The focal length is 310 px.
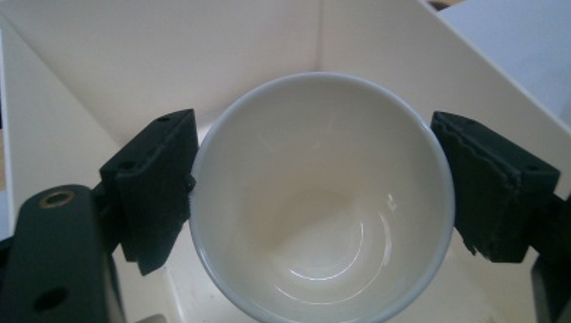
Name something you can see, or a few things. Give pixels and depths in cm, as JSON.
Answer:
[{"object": "cream bowl", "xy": [320, 203], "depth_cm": 12.8}]

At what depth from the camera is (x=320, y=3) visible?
0.851 feet

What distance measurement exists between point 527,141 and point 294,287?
0.125 metres

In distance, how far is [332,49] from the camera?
11.01 inches

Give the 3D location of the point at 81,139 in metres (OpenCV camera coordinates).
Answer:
(-0.135, -0.014, 0.206)

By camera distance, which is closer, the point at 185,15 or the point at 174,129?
the point at 174,129

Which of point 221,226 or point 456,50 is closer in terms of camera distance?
point 221,226

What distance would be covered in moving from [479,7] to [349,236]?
0.389m

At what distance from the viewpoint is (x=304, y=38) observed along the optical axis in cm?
28.4

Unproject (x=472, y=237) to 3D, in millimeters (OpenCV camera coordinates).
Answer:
(51, 21, 83)

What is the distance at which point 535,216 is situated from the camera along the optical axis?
7.1cm

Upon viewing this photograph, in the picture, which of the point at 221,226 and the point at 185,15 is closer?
the point at 221,226

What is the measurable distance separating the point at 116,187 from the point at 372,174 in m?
0.081

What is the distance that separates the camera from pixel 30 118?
16.0cm

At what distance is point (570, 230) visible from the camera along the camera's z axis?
0.201ft

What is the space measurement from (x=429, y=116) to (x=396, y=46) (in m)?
0.050

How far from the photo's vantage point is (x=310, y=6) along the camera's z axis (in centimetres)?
26.0

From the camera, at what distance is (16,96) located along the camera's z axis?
156 millimetres
